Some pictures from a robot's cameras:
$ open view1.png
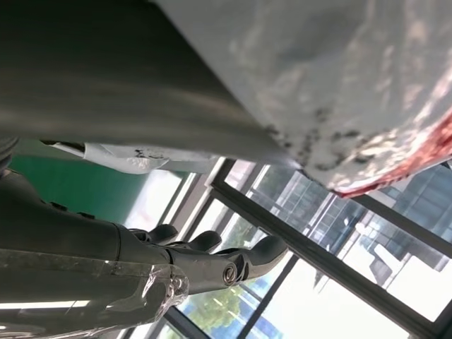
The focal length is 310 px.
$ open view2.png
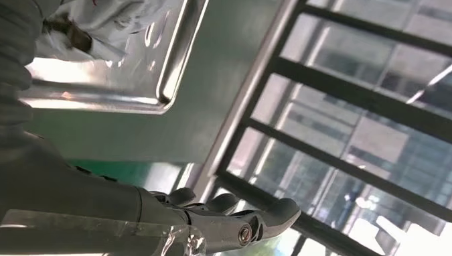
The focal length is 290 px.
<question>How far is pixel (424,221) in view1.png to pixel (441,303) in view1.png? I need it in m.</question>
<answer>0.55 m</answer>
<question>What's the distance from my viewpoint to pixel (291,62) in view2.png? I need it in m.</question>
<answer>2.52 m</answer>
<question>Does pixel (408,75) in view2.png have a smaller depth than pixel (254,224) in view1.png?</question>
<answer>Yes</answer>
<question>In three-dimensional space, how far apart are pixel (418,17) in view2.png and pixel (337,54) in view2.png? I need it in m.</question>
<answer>0.61 m</answer>
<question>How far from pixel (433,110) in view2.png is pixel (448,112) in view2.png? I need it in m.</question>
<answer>0.10 m</answer>
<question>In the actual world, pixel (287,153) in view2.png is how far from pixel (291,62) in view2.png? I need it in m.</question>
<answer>0.79 m</answer>
